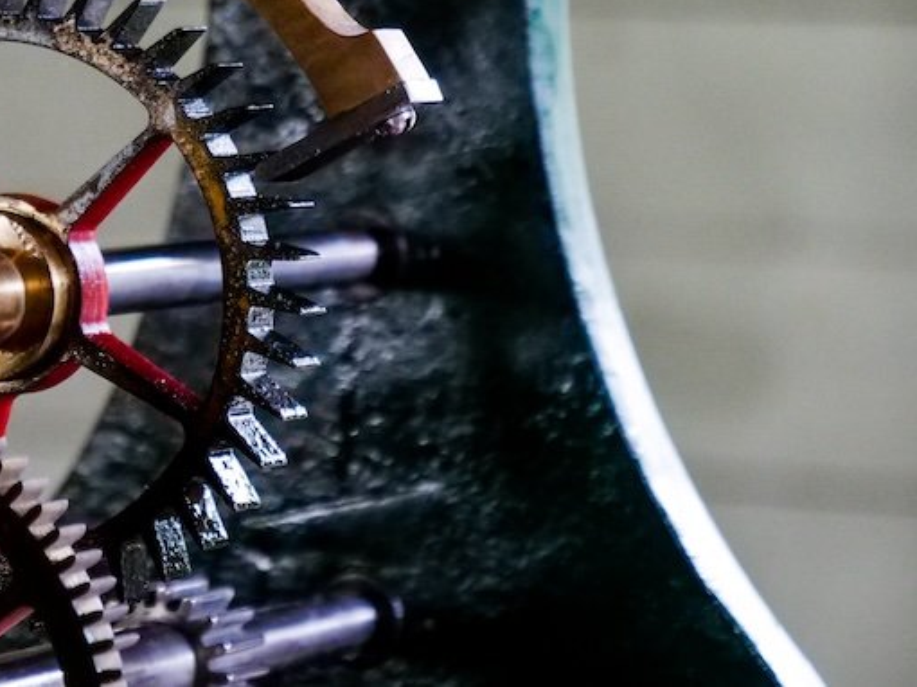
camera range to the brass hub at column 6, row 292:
79.2 cm
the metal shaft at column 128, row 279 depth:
81.0 cm
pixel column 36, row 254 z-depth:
80.6 cm
